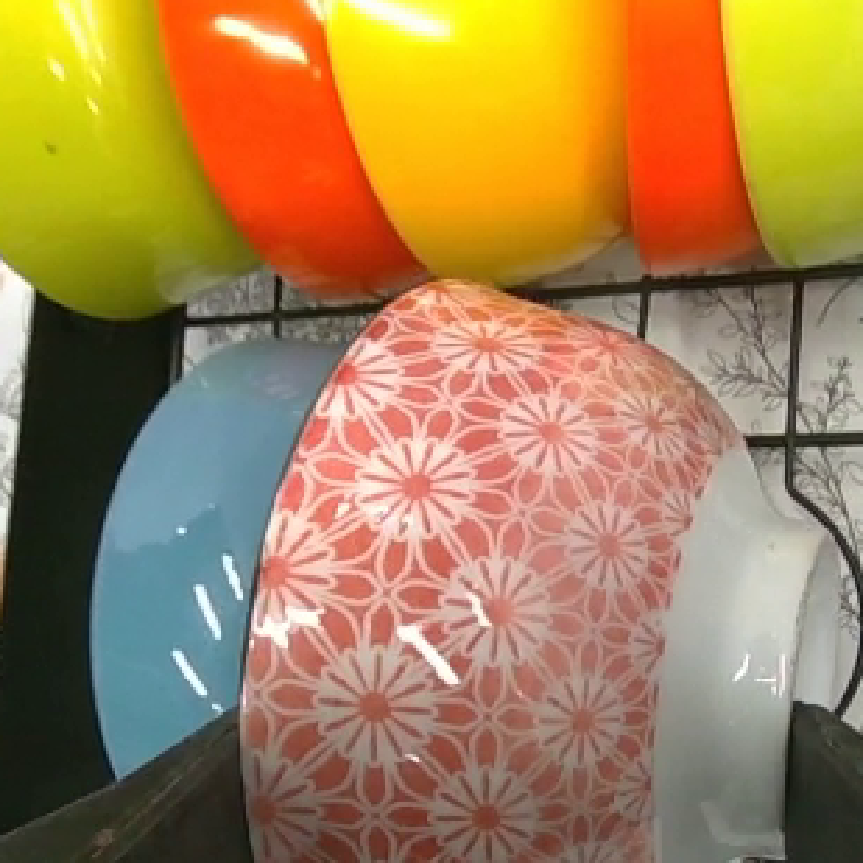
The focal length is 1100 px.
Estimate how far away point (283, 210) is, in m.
0.217
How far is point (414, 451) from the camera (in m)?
0.129
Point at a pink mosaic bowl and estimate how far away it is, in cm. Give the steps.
Pixel: (456, 551)
Edges: (256, 604), (784, 758)
Span in the image = √((784 − 256)² + (758 − 604)²) = 550 px
Physical span ≈ 6.6 cm
Distance = focal length × physical span / span in the image = 1100 × 6.6 / 550 = 13.2 cm
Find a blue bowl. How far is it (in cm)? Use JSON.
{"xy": [174, 579], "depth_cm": 18.3}
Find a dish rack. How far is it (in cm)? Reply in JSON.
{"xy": [82, 439], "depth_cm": 27.8}
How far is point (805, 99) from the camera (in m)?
0.169
